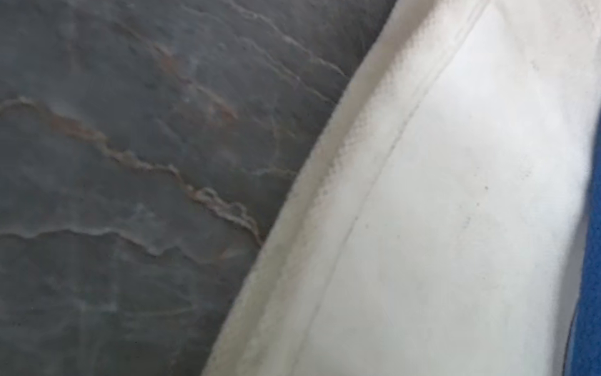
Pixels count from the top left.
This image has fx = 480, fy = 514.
The spot at (508, 368) is how far from the camera in centimetres?
I'd estimate 10.8 cm.
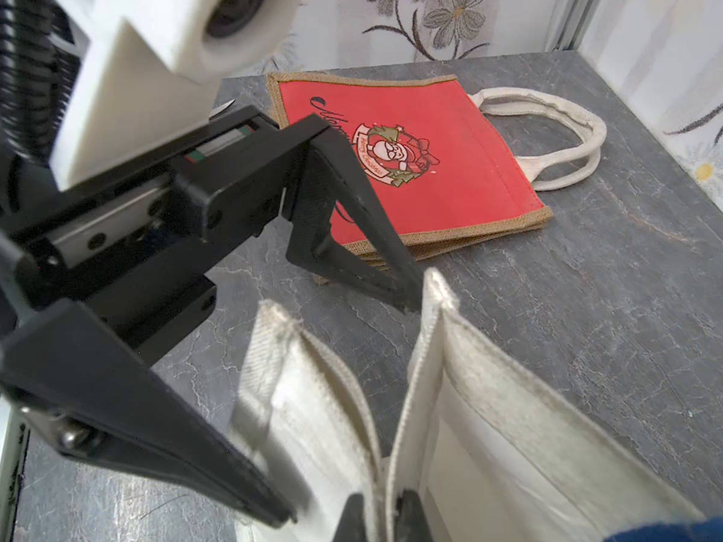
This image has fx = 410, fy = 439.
The spot at (7, 421) is how far from the camera in centimetres?
I'd estimate 30.5 cm.
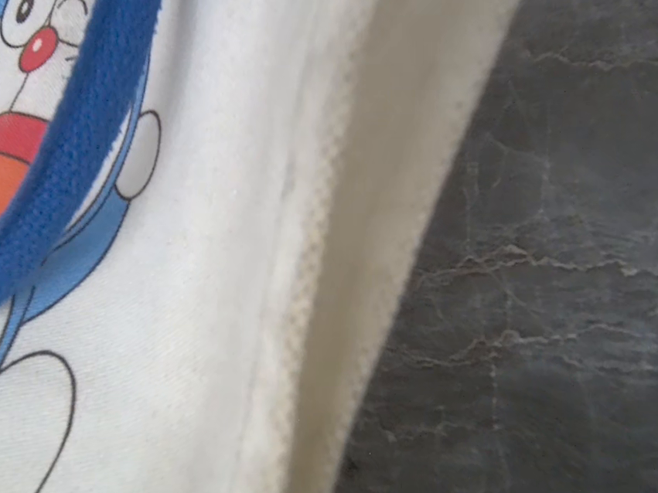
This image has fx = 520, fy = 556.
The spot at (168, 67) is how far from the camera in centimetres?
I'd estimate 13.7 cm.
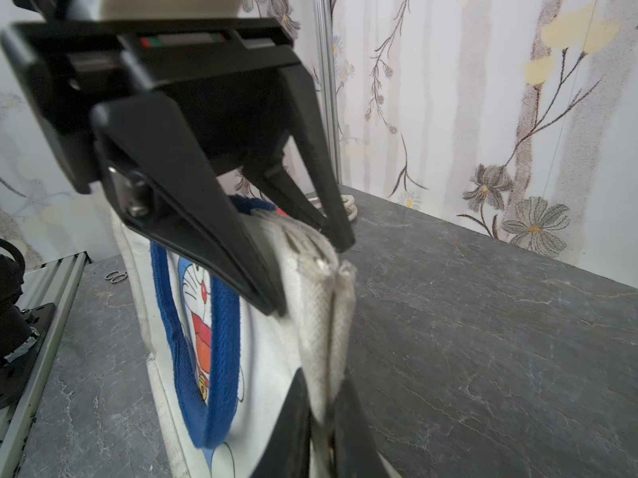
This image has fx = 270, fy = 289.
The spot at (213, 373) is how far from the camera in centimetres?
I'd estimate 13.2 cm.
